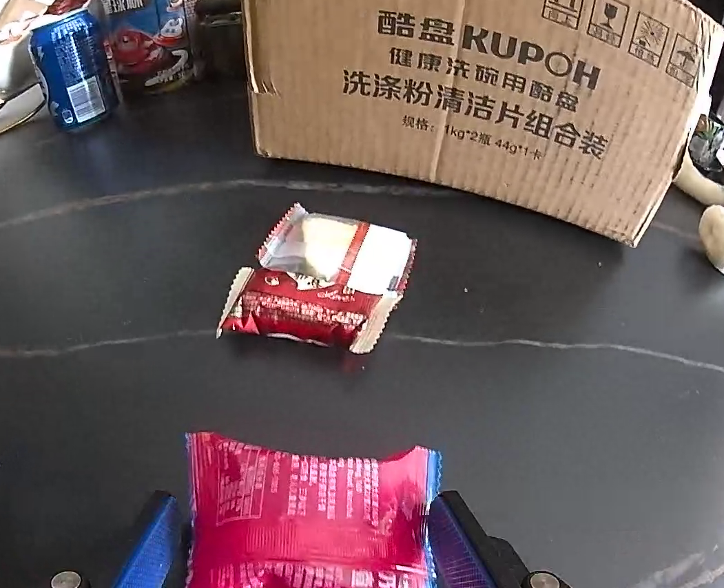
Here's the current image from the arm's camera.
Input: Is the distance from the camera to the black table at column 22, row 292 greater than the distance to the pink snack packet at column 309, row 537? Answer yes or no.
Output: Yes
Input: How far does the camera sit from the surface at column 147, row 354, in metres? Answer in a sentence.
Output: In camera coordinates, the surface at column 147, row 354 has a depth of 0.152 m.
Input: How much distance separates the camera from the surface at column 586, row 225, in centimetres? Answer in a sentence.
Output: The estimated depth of the surface at column 586, row 225 from the camera is 22.2 cm.
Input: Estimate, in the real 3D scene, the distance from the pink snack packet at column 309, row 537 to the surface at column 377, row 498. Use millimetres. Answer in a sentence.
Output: The distance of the pink snack packet at column 309, row 537 from the surface at column 377, row 498 is about 22 mm.
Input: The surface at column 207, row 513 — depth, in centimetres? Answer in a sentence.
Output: The depth of the surface at column 207, row 513 is 9.7 cm.
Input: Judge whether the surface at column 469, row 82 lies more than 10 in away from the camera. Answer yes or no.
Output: No
